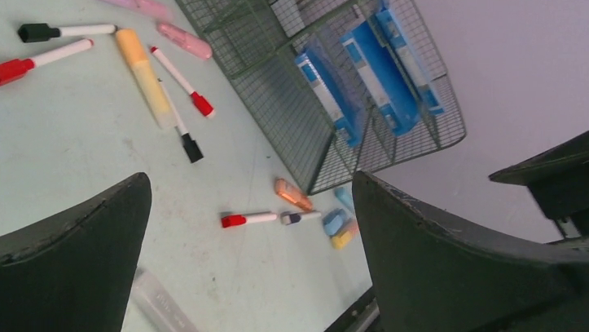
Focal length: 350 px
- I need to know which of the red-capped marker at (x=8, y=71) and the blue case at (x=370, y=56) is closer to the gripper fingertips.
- the red-capped marker
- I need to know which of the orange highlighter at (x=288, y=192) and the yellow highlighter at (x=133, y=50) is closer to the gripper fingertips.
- the yellow highlighter
